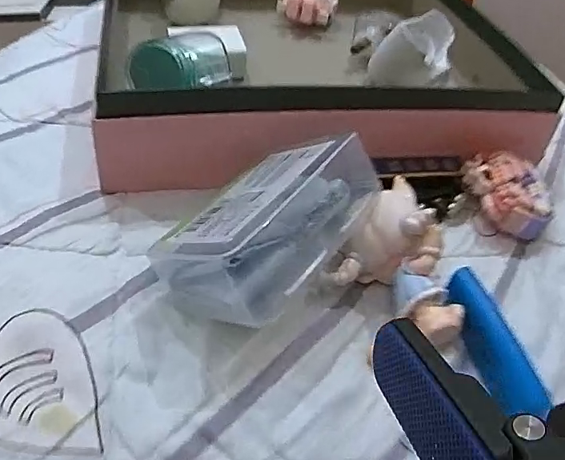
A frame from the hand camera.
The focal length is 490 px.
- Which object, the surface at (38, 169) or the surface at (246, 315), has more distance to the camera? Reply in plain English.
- The more distant is the surface at (38, 169).
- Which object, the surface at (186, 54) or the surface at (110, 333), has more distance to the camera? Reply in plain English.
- The more distant is the surface at (186, 54).
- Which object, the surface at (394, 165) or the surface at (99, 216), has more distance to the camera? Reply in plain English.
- The more distant is the surface at (394, 165).
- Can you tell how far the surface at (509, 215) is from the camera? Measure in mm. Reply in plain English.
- 248 mm.
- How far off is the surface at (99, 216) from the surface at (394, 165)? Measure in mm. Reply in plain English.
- ~154 mm
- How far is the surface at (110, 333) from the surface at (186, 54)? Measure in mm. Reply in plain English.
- Looks like 147 mm.
